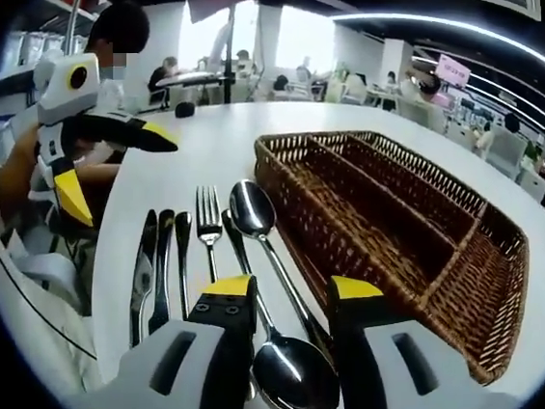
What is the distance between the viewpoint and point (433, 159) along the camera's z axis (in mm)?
416

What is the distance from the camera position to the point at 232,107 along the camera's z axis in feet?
2.069

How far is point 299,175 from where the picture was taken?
28.1 cm

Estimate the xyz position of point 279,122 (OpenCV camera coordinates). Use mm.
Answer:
(16, -211, 502)

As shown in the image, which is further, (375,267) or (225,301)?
(375,267)

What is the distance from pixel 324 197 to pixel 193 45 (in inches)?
160.84

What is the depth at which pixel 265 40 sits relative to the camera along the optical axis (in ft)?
10.263

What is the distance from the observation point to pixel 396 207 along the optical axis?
17.5cm

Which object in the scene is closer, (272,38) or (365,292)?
(365,292)

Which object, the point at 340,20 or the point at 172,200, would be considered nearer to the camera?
the point at 172,200

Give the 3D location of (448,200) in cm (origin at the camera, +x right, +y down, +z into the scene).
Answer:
(21.1, -0.1, 18.0)

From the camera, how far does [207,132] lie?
0.422 metres

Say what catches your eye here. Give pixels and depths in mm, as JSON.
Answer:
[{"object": "wicker tray", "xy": [403, 226], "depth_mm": 169}, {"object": "white bench", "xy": [191, 158], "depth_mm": 318}, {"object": "spoon", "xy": [287, 361], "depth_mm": 93}]

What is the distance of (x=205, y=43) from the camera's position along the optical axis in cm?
277.9

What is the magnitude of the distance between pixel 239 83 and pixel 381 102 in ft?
8.079

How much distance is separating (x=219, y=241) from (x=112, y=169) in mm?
615

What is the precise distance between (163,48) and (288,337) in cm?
409.7

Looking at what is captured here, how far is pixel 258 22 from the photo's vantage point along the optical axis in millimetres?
2835
